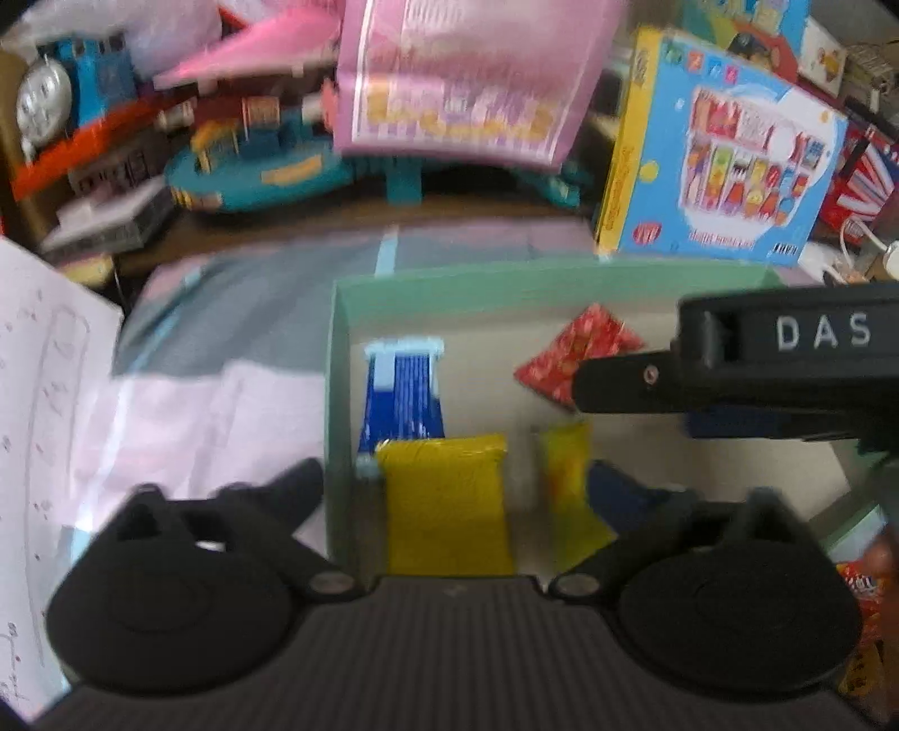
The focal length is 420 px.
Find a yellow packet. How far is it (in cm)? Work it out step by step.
Pixel: (444, 486)
Opposite edges: (387, 512), (503, 504)
Apparent span = √((503 - 387)² + (512 - 504)²) = 116 px
Real span ≈ 5.8 cm
Distance = focal length · real span / apparent span = 420 · 5.8 / 116 = 21.0 cm
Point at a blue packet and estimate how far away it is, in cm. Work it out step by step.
Pixel: (400, 394)
Opposite edges: (366, 402), (438, 401)
Apparent span = √((438 - 366)² + (402 - 401)²) = 72 px
Real span ≈ 4.5 cm
Distance = focal length · real span / apparent span = 420 · 4.5 / 72 = 26.2 cm
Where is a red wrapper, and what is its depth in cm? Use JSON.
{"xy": [594, 333], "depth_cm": 28.1}
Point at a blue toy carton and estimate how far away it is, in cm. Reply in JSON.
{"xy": [725, 156], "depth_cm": 32.1}
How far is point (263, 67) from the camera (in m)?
0.263
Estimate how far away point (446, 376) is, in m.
0.279
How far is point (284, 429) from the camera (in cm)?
24.8
